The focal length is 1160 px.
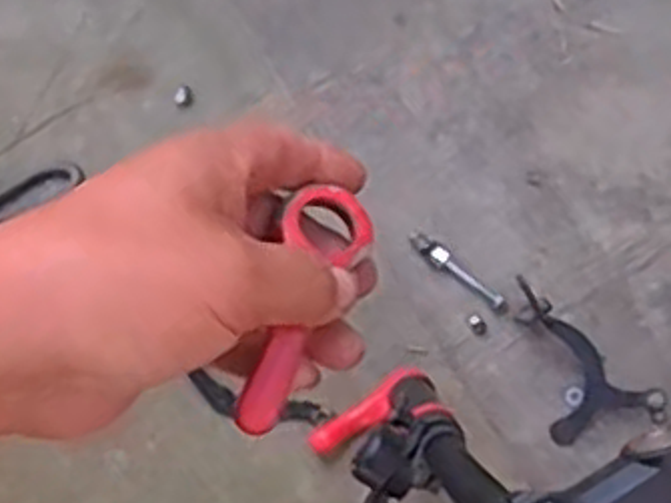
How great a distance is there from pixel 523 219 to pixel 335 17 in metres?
0.21

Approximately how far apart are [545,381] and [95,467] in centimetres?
30.9

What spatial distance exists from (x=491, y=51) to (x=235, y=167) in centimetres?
53.7

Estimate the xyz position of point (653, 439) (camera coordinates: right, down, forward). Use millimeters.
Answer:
(141, 83, 515)

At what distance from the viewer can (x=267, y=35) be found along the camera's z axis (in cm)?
87.2

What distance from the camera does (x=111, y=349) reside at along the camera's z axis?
12.60 inches

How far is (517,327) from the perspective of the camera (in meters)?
0.80

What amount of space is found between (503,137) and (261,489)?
12.05 inches

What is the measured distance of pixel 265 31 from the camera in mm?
872

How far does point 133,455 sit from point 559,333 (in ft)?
0.99

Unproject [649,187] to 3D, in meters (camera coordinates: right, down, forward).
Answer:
(0.226, -0.046, 0.832)

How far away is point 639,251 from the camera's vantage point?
81.5cm

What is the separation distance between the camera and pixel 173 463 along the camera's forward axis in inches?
30.82

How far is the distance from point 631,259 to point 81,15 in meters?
0.45

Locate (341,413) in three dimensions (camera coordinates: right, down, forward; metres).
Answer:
(0.004, 0.109, 0.784)

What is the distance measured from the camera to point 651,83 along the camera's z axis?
85.8cm

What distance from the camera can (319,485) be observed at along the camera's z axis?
0.76 metres

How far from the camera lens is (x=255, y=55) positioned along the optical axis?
2.842ft
